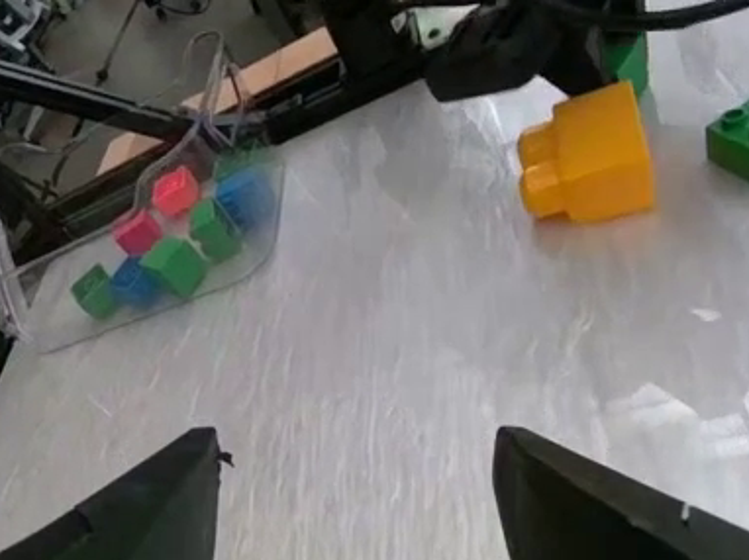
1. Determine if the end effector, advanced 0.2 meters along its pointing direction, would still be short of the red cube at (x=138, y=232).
Yes.
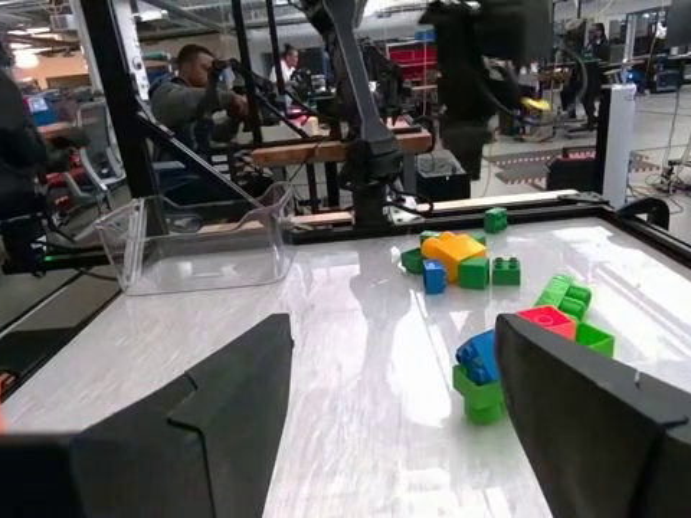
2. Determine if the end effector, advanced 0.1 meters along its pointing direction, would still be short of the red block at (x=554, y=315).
Yes.
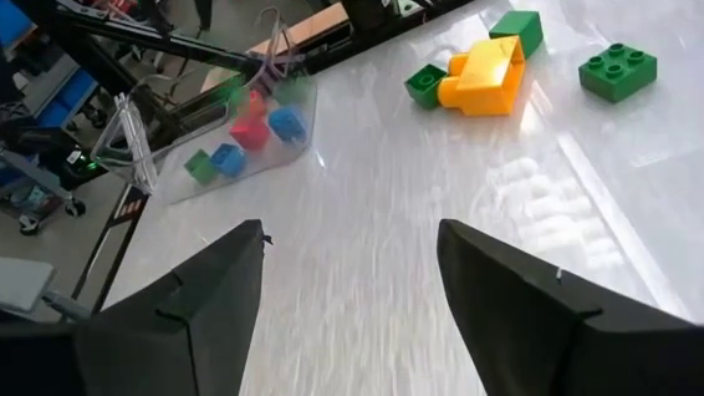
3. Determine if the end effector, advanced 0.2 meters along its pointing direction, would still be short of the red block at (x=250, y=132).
Yes.
